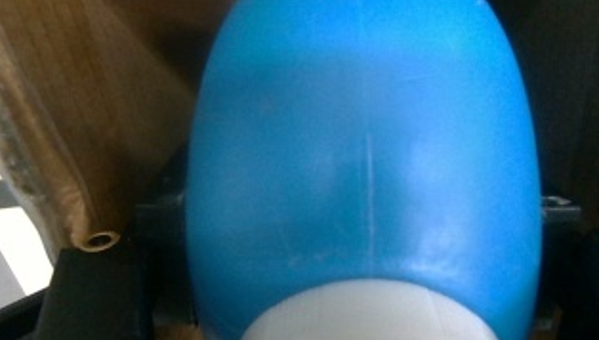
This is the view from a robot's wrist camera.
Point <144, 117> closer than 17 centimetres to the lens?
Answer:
Yep.
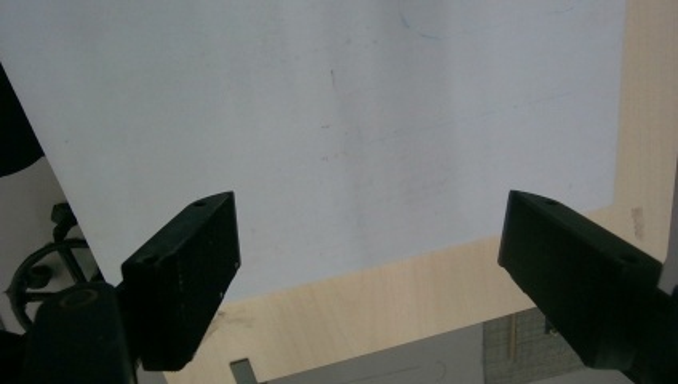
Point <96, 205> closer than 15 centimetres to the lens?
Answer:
Nope.
